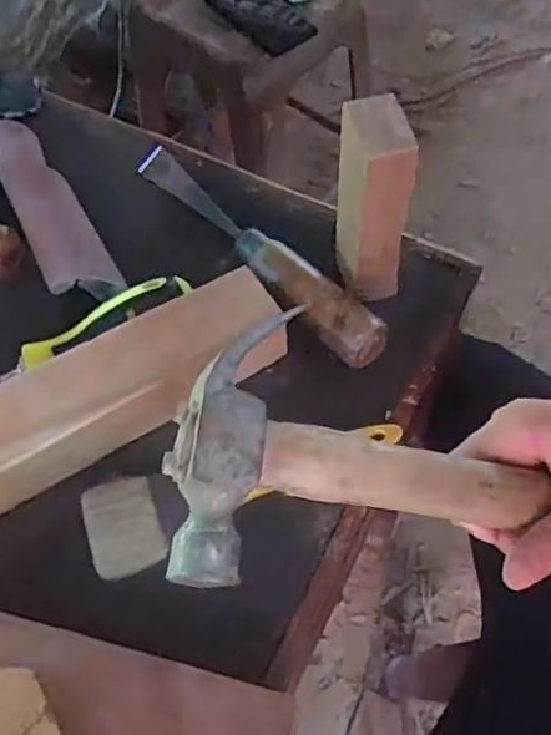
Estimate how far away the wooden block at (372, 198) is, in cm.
41.2
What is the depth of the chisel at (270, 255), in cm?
45.5
